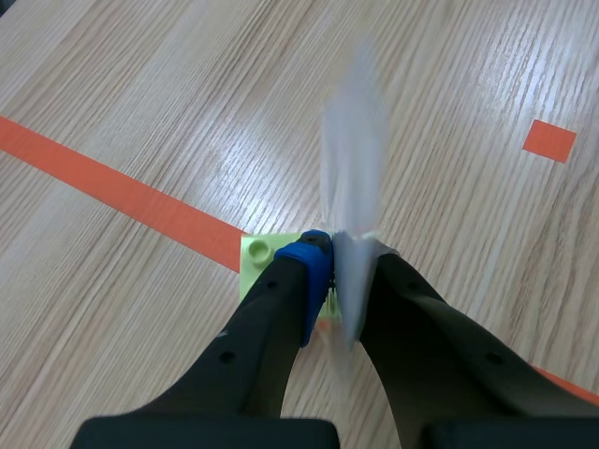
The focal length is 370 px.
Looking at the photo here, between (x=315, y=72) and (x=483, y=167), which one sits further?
(x=315, y=72)

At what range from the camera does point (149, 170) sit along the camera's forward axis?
0.712ft

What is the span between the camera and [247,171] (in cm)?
20.5

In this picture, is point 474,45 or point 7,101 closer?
point 474,45

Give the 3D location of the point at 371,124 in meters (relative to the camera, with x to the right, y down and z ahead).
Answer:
(0.037, -0.058, 0.199)

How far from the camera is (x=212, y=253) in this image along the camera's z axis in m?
0.192

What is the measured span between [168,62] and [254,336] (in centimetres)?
23.0

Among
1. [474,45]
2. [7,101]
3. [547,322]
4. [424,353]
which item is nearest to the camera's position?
[424,353]

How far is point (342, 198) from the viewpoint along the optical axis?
184 millimetres

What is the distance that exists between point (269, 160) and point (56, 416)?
0.167 meters

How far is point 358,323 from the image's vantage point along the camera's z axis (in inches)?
4.71

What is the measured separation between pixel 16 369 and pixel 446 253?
22.6cm

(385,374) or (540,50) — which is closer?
(385,374)

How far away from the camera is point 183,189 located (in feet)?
0.685

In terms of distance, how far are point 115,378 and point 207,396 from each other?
0.483 feet

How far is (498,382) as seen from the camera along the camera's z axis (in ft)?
0.201

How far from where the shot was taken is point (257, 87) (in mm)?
224

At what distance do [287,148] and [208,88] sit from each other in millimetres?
72

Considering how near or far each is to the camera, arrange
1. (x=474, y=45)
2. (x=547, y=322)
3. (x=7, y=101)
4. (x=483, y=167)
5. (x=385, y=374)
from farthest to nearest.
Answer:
(x=7, y=101), (x=474, y=45), (x=483, y=167), (x=547, y=322), (x=385, y=374)

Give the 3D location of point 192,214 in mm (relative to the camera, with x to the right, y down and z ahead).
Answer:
(-60, -10, 202)

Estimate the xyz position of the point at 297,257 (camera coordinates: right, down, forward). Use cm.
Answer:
(-0.2, 0.8, 11.4)

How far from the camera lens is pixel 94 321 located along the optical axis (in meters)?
0.191

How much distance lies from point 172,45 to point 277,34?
0.074 m
